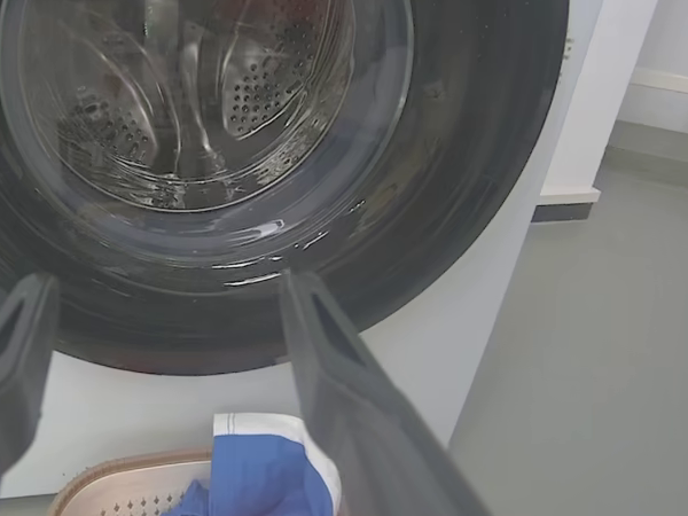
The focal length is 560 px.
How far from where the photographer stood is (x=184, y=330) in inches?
18.43

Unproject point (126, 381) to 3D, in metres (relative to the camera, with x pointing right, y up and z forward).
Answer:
(-0.206, -0.120, 0.516)

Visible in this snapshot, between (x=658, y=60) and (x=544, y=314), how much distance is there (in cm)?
110.7

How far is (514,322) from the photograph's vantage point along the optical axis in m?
1.056

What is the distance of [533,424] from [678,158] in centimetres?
118.0

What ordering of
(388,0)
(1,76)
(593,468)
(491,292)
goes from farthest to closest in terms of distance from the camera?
1. (593,468)
2. (491,292)
3. (388,0)
4. (1,76)

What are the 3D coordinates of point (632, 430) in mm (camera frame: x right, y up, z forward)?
(379, -233, 877)

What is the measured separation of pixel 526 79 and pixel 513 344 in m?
0.641

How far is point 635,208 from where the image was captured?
4.959ft

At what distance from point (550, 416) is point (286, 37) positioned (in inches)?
26.26

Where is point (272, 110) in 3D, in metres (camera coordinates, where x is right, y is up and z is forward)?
(-0.060, 0.124, 0.476)

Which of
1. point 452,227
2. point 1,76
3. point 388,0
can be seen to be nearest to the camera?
point 1,76

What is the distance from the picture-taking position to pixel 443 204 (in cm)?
48.2

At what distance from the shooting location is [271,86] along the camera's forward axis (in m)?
0.463

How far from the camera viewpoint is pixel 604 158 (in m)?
1.767

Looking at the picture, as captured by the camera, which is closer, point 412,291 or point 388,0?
point 388,0

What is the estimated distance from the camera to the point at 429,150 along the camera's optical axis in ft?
1.524

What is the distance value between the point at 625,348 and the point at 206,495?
78.2cm

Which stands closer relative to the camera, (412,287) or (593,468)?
(412,287)

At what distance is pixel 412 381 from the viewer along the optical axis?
64.0 cm

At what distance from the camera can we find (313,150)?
1.663 feet

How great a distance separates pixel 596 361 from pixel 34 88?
0.913 metres

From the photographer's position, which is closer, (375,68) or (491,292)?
(375,68)
